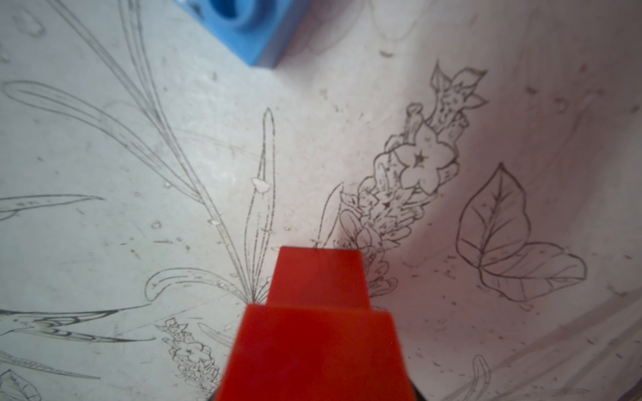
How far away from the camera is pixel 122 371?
13.5 centimetres

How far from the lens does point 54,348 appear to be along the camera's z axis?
0.128 m

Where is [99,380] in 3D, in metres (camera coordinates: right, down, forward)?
(-0.133, 0.106, 0.140)

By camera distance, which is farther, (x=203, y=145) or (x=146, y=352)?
(x=146, y=352)

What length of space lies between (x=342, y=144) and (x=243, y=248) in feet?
0.181

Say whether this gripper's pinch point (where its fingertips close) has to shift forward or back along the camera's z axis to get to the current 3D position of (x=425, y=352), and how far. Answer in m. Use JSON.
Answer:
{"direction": "forward", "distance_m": 0.020}

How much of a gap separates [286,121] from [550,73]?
0.075m

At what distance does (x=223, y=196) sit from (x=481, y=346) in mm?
138

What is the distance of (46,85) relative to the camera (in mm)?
69

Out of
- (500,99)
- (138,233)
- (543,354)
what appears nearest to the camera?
(500,99)

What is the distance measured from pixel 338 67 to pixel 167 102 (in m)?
0.053

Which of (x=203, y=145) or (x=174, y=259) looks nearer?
(x=203, y=145)

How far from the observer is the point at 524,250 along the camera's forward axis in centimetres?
8.7

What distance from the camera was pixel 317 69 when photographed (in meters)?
0.064

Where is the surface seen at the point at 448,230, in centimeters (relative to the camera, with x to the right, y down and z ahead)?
(5.0, 1.2, 8.4)

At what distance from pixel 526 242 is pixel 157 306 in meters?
0.161

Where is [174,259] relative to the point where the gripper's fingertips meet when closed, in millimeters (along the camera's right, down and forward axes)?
(-60, -26, 1)

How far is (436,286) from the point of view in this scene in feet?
0.316

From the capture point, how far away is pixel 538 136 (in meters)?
0.069

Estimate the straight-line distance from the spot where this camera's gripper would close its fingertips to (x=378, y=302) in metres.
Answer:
0.029

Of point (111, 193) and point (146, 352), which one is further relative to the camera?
point (146, 352)

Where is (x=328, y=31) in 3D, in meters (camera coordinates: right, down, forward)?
(0.003, -0.041, 0.060)

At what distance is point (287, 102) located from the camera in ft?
0.223

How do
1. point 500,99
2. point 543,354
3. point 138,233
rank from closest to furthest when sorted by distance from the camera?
point 500,99
point 138,233
point 543,354

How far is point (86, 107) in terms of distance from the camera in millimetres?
71

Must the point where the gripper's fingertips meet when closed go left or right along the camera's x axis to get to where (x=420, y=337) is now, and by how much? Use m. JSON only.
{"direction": "right", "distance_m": 0.051}
